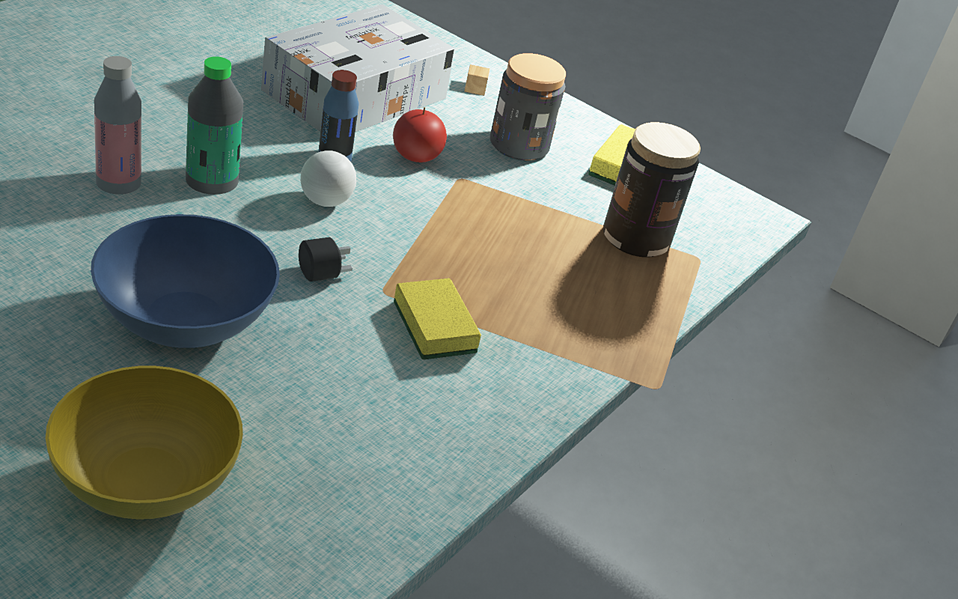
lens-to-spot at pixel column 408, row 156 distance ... 1.6 m
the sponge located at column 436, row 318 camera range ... 1.3 m
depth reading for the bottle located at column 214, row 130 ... 1.4 m
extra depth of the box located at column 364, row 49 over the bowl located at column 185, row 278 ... 0.3 m
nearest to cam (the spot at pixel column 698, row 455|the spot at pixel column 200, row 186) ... The spot at pixel column 200, row 186
